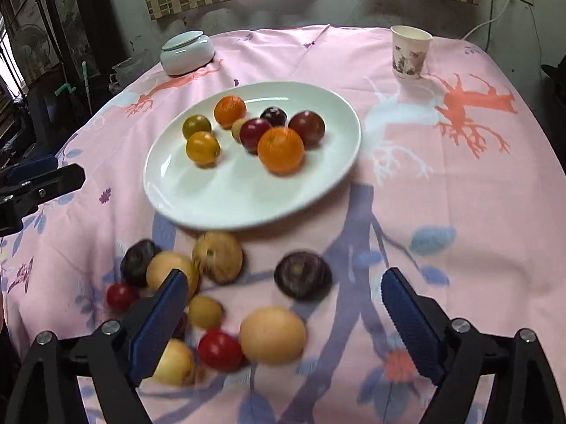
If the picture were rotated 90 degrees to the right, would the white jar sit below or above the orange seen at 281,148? above
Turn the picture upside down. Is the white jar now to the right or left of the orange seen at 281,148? right
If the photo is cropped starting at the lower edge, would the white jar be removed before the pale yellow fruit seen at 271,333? no
